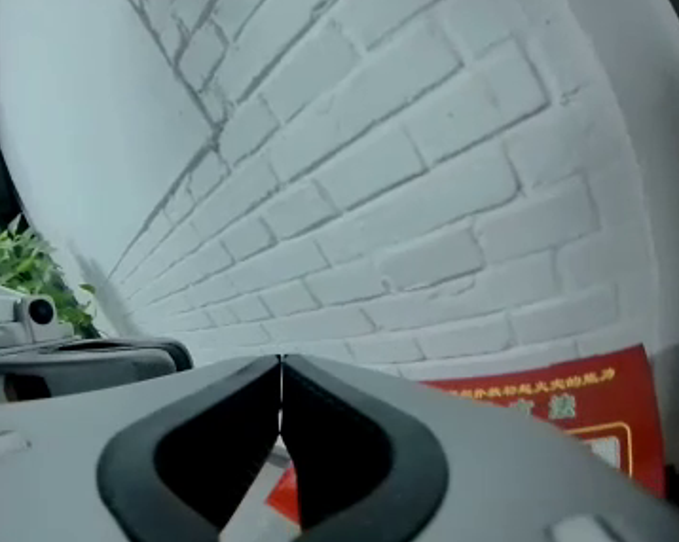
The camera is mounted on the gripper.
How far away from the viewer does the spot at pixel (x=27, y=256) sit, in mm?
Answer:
About 837 millimetres
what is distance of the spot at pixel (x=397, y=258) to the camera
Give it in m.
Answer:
About 0.345 metres
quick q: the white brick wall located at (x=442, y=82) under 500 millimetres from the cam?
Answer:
Yes
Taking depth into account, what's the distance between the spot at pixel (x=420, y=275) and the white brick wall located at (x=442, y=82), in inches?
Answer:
About 8.4 inches
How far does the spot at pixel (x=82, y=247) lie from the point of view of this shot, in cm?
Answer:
About 99.8 centimetres
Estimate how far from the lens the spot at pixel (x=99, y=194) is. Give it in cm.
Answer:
About 62.6 centimetres
